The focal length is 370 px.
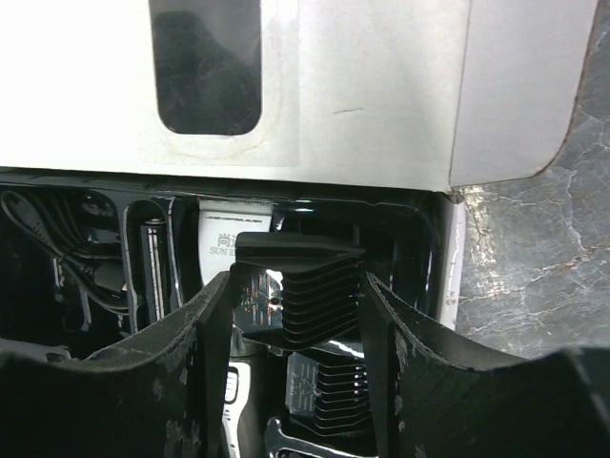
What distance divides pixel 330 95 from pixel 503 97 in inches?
2.24

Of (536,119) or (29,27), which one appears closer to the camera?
(536,119)

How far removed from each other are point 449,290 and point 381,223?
0.118 ft

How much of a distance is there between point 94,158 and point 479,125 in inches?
6.23

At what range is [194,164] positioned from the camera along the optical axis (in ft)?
0.50

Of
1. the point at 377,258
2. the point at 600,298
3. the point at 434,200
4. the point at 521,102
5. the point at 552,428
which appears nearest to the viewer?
the point at 552,428

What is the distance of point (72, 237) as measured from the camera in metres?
0.22

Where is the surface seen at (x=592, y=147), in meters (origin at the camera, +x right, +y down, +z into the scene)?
(0.133, -0.038, 0.169)

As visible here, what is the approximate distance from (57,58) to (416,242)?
168 mm

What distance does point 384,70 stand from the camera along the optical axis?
0.13m

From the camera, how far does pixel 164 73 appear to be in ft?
0.48

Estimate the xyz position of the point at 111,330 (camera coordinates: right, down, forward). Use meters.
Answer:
(-0.119, 0.062, 0.229)

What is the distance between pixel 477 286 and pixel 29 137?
9.19 inches

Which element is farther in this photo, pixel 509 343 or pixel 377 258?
pixel 509 343

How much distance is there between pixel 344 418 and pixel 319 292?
3.12 inches

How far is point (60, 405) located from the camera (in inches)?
1.62

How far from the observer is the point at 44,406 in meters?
0.04

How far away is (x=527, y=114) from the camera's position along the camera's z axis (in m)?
0.12

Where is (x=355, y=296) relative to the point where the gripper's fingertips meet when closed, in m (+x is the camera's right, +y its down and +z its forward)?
(0.023, 0.006, 0.003)

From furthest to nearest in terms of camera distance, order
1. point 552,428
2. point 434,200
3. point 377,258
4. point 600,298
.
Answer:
point 600,298, point 377,258, point 434,200, point 552,428

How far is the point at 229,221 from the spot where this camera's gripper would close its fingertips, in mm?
55

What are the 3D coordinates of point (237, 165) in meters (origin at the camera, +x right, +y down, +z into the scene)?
(-0.026, -0.026, 0.149)

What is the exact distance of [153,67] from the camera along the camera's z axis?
0.15m

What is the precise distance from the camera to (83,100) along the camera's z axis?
15.9 cm

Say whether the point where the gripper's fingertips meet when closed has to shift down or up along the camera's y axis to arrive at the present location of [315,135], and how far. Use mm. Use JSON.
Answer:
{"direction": "up", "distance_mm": 55}

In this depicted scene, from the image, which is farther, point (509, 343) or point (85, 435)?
point (509, 343)

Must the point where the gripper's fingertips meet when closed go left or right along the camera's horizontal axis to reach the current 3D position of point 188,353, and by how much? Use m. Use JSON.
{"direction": "left", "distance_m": 0.022}
